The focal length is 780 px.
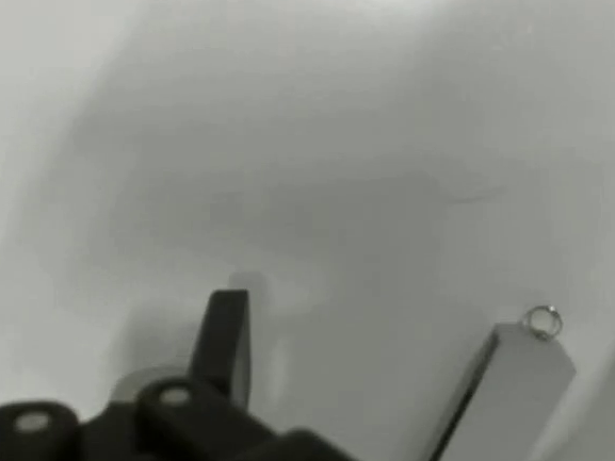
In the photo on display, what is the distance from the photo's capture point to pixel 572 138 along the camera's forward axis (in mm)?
160

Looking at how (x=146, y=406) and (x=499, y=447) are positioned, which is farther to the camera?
(x=499, y=447)

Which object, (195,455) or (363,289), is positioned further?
(363,289)

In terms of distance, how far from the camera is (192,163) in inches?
6.67

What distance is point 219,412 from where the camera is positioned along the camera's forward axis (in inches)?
4.31

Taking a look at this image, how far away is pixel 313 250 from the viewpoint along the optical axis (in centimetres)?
17.1

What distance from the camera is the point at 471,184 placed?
0.164 metres

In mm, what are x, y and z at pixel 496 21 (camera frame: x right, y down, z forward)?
(37, -41, 157)

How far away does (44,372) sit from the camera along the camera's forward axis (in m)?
0.185

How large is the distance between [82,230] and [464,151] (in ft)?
0.280

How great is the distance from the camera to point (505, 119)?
16.1 cm

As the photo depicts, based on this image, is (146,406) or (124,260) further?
(124,260)

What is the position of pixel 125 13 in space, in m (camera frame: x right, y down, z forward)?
(-0.037, -0.044, 0.164)

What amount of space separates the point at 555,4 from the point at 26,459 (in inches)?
4.92

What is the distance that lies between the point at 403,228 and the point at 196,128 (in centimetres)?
4.9

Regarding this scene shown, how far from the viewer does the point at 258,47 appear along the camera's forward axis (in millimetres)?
162

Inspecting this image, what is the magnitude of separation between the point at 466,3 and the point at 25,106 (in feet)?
0.310

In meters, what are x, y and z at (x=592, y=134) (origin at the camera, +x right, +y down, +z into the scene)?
(0.058, -0.019, 0.160)

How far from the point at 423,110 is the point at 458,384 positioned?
62mm

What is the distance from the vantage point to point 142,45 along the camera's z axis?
16.5cm

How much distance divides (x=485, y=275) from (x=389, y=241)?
0.072 ft
